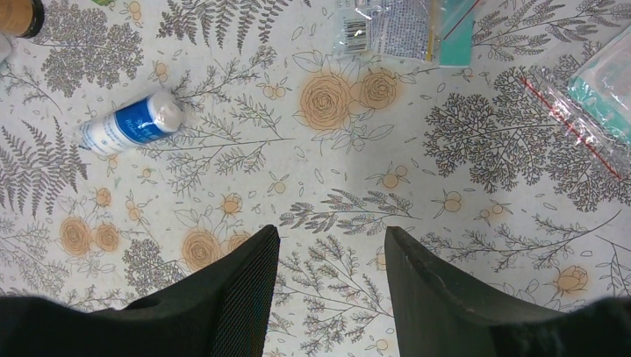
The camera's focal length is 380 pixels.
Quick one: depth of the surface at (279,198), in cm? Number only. 31.1
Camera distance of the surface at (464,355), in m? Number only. 0.059
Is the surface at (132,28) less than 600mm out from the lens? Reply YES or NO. YES.
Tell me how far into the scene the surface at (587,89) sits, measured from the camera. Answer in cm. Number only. 23.0
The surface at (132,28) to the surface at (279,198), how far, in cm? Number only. 20.2
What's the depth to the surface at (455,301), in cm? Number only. 7.3
